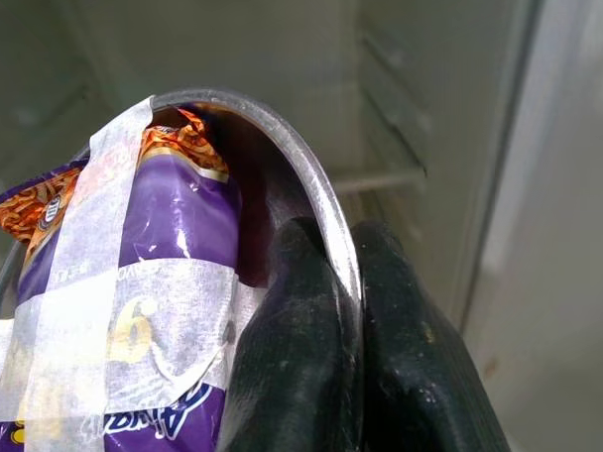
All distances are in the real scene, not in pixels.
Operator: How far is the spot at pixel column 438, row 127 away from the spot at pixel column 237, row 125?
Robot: 248 mm
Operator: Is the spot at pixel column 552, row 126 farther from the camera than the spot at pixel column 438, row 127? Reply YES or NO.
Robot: NO
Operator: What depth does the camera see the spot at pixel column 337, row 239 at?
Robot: 77 mm
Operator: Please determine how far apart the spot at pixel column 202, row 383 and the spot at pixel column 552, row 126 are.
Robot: 215 mm
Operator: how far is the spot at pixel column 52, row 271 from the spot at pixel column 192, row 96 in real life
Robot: 68 mm
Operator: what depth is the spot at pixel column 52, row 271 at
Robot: 118 mm
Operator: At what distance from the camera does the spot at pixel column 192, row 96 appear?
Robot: 128 mm
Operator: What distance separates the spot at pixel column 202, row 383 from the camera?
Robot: 90 mm
